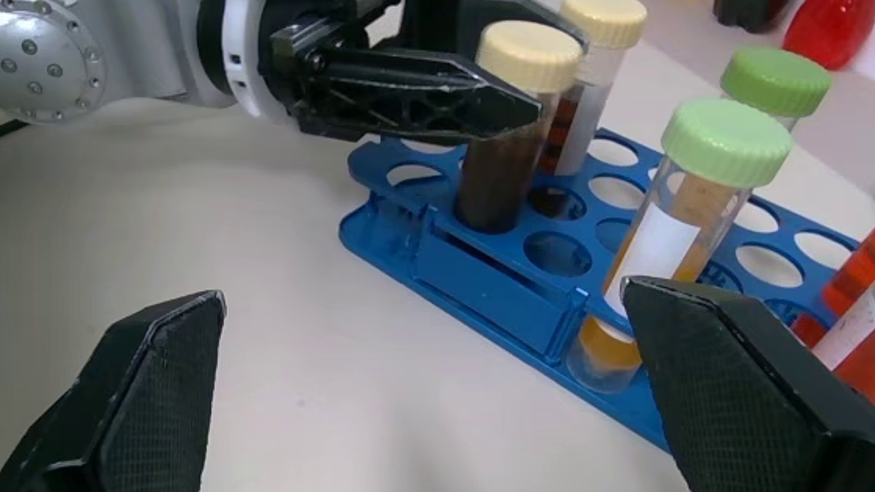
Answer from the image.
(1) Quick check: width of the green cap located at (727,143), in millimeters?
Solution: 32 mm
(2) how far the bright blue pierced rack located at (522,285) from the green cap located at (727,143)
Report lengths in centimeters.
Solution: 9.0 cm
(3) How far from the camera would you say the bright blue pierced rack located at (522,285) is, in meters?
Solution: 0.243 m
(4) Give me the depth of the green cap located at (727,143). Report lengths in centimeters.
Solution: 17.3 cm
